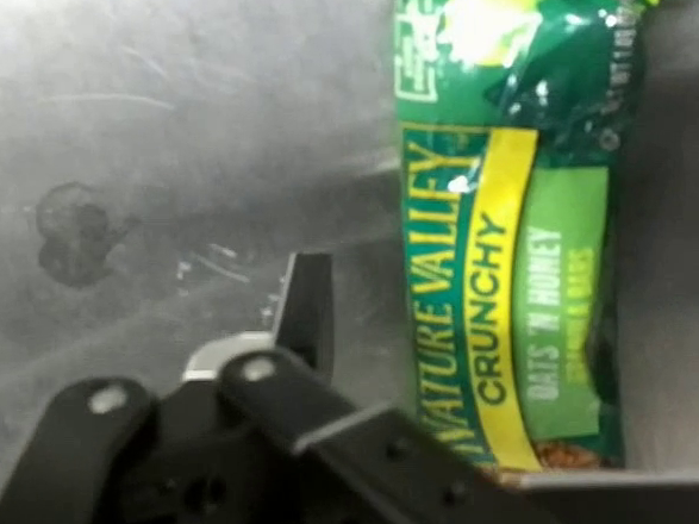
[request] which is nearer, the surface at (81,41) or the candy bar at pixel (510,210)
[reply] The candy bar at pixel (510,210), I think.
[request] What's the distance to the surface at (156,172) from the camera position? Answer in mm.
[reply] I'd say 183mm.
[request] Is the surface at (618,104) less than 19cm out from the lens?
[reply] yes
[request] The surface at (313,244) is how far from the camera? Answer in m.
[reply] Roughly 0.182m from the viewpoint.
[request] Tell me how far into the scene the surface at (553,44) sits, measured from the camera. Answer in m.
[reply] Maybe 0.133m.
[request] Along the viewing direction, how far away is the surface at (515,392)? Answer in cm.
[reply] Estimated at 15.5cm.
